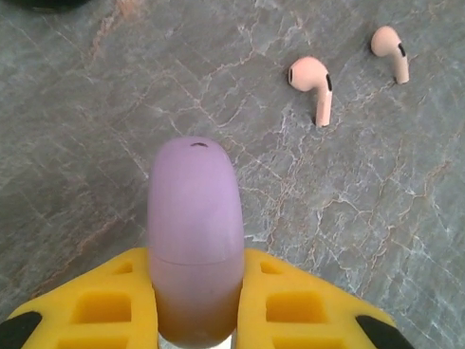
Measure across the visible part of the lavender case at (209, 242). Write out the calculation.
Physical size ~ 1.9 cm
Opposite edges: (147, 242), (244, 242)
Size in pixels = 244 - 147 = 97 px
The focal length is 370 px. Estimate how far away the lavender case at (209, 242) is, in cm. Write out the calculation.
Distance from the camera = focal length * physical size / size in pixels = 370 * 1.9 / 97 = 7.2 cm
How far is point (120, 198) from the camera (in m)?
0.133
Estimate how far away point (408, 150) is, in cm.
19.8
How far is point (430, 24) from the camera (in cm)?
22.8
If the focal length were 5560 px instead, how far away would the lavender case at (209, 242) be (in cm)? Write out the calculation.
Distance from the camera = focal length * physical size / size in pixels = 5560 * 1.9 / 97 = 108.9 cm
